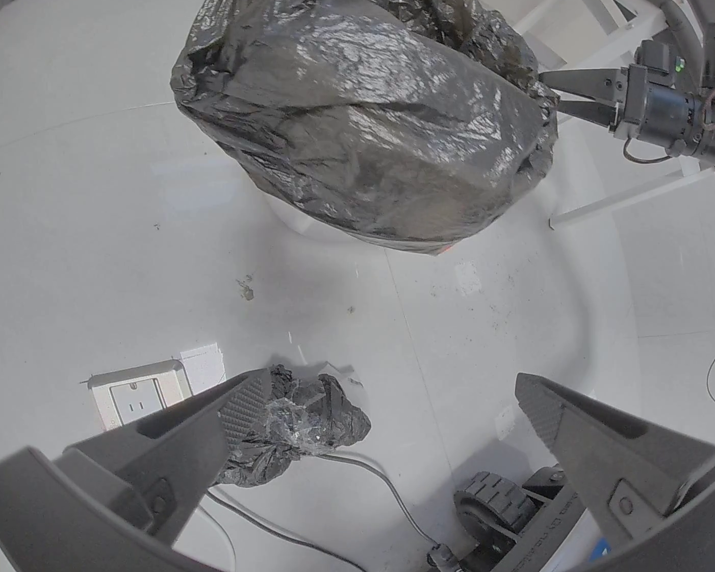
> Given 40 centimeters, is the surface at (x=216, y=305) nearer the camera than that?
Yes
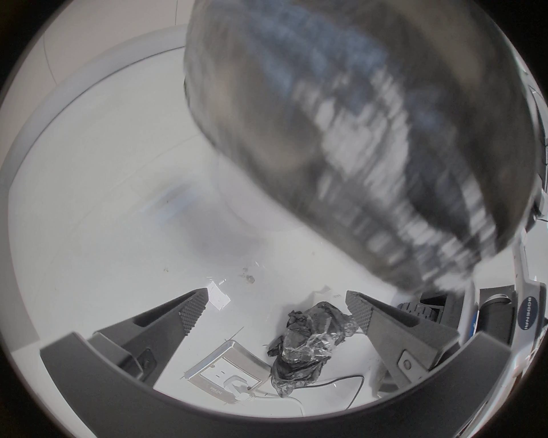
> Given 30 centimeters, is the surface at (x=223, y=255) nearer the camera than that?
Yes
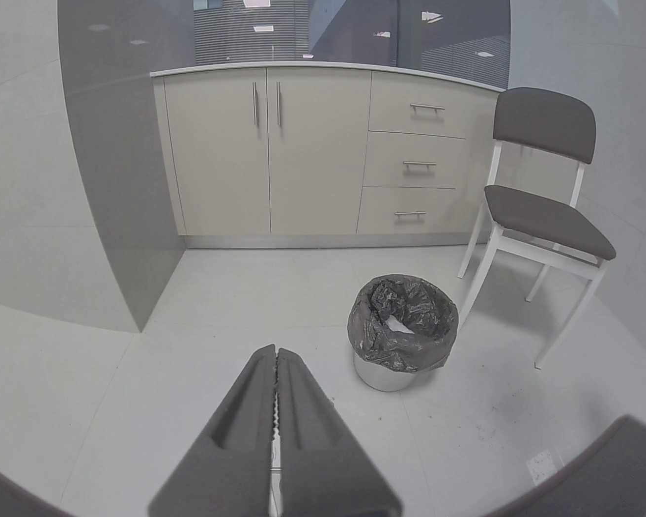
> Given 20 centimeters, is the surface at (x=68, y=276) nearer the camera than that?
No
